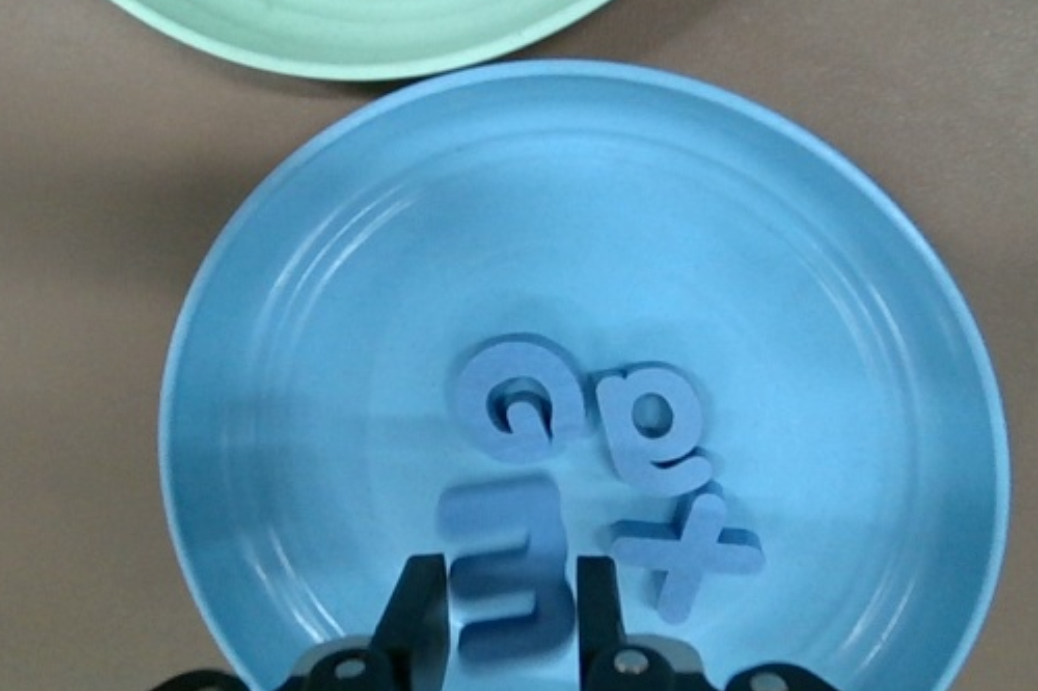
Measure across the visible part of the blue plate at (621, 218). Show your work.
Actual span ≈ 19.2 cm
Edges: (167, 494), (982, 347)
Span in pixels = √((982 - 167)² + (494 - 347)²) = 828 px
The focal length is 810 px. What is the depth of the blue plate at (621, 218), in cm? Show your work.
Depth = focal length × actual span / span in pixels = 810 × 19.2 / 828 = 18.8 cm
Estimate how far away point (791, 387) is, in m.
0.195
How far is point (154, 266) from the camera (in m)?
0.216
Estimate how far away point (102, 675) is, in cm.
24.7
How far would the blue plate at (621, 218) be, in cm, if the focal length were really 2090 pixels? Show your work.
Depth = focal length × actual span / span in pixels = 2090 × 19.2 / 828 = 48.5 cm
